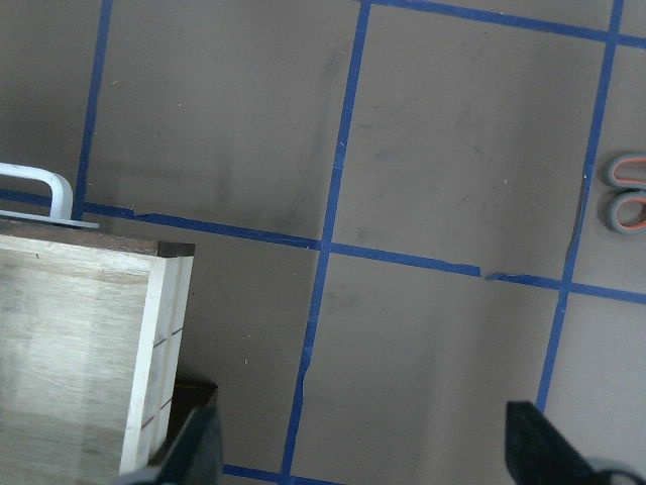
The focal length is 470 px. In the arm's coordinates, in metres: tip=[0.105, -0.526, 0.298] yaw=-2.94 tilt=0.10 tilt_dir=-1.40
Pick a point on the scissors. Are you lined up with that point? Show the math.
Scissors: at (631, 182)
Going straight down, the gripper lands at: (339, 301)
Gap right in the image ≈ 0.281 m
Gap up in the image ≈ 0.109 m
Image right, in the arm's axes = (cos(yaw), sin(yaw)) = (cos(-2.94), sin(-2.94)) = (-0.980, -0.200)
Image up, in the arm's axes = (-sin(yaw), cos(yaw)) = (0.200, -0.980)
Move = gap right × image right + gap up × image up = 0.281 × (-0.980, -0.200) + 0.109 × (0.200, -0.980) = (-0.254, -0.163) m
Target = tip + move = (0.105, -0.526) + (-0.254, -0.163) = (-0.149, -0.689) m
Distance to move = √((-0.254)² + (-0.163)²) = 0.302 m
Lined up (within 0.02 m)? 0.302 ≥ 0.02, so no
